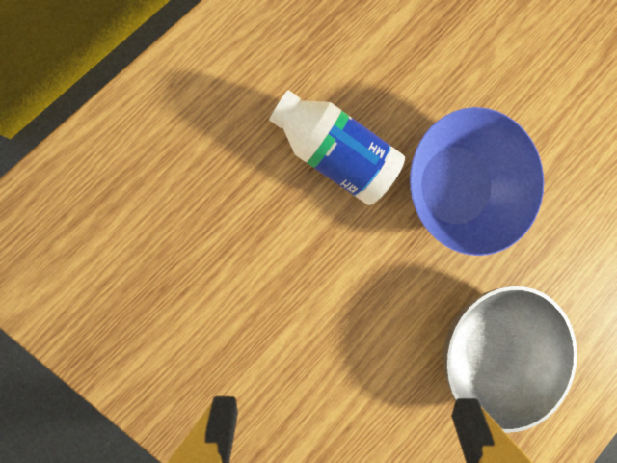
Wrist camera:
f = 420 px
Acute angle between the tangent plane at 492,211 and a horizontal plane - 48°
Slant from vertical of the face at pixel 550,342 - 36°
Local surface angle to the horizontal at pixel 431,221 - 51°
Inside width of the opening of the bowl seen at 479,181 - 13.2 cm
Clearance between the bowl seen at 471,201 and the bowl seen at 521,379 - 3.3 cm
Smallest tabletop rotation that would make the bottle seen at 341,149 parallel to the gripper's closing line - 32°
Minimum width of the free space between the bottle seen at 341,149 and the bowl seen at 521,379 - 13.0 cm
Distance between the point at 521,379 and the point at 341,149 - 30.1 cm
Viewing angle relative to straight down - 11°
